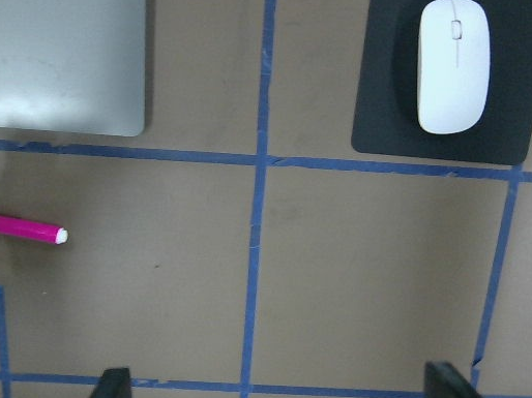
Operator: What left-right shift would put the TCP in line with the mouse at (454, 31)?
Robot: It comes to 16.5 centimeters right.
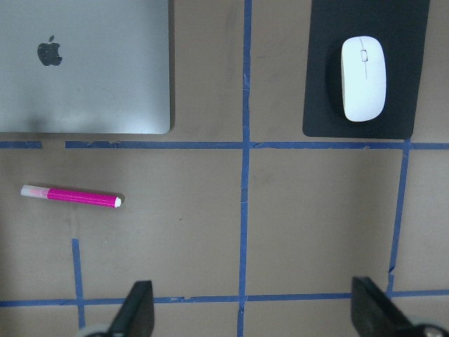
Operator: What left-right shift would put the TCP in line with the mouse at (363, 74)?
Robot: It comes to 17.0 centimeters right.
